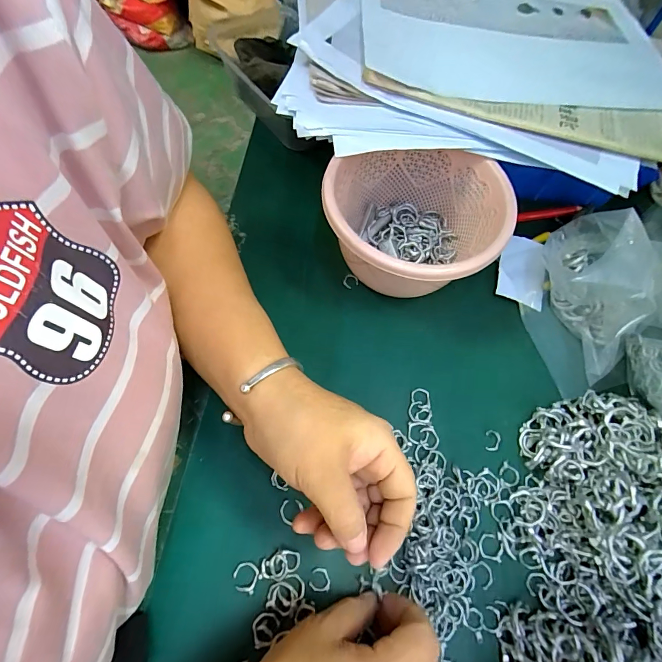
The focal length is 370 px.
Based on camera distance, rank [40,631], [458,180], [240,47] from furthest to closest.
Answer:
[240,47] > [458,180] > [40,631]

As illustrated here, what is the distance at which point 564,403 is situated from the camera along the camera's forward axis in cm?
31.6

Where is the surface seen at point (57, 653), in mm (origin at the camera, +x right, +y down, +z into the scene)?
(-117, 138, 159)

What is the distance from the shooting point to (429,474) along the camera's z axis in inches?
11.11

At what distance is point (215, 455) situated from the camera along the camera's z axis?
28.8 centimetres

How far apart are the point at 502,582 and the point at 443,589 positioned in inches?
1.80

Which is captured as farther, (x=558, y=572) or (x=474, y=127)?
(x=474, y=127)

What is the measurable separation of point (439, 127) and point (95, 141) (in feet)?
0.85

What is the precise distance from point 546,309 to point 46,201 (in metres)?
0.38

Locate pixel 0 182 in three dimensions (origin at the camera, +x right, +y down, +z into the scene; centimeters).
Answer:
(-10.8, -4.9, 12.2)

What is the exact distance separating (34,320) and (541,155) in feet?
1.15

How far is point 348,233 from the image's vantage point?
27.2 cm

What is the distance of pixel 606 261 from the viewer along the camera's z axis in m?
0.28

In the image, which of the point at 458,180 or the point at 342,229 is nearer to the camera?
the point at 342,229

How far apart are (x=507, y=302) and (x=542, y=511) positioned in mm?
179

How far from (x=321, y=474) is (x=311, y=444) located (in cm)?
1.5

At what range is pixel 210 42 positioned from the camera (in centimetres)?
176.6

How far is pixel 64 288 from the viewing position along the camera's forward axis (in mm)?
146

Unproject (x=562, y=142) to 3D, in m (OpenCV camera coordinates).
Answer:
(0.187, -0.152, 0.302)

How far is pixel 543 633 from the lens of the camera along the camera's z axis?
9.44 inches

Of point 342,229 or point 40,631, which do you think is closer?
point 40,631

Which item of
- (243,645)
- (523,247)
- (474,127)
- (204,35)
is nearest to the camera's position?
(243,645)

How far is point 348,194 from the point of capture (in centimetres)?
34.4
